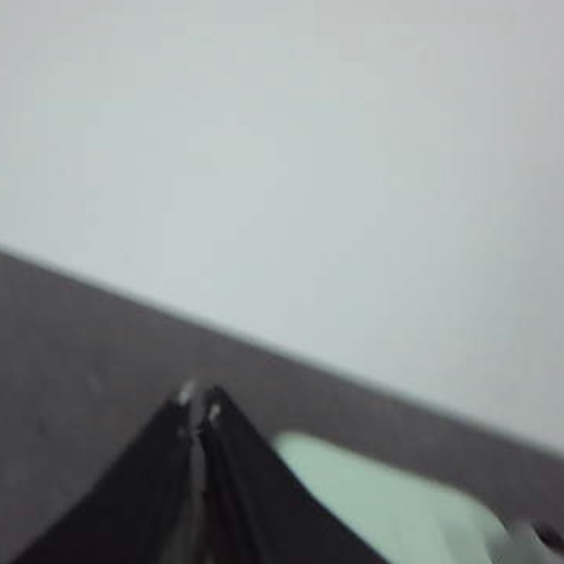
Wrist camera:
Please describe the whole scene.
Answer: The photo is blurry and tilted, with a large plain whitish area filling the top and a dark grey-brown surface below it. A dark, pointed shape rises from the bottom edge, and a pale green object with rounded corners sits to its right.
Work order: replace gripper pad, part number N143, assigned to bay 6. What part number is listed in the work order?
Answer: N143
how far is the spot at (x=377, y=526) in front of gripper along the direction its pointing
Answer in a sentence.
Answer: Ignoring sideways offset, the spot at (x=377, y=526) is ahead of the fingertips along the approach axis by 22.4 cm.
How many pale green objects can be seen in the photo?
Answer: There is one pale green object.
What two moves in the plane at right angles to the fingers would put the TCP in line with the spot at (x=377, y=526)? Answer in a sentence.
Answer: You point straight at the spot at (x=377, y=526) after moving 10.1 cm right and 22.7 cm down.
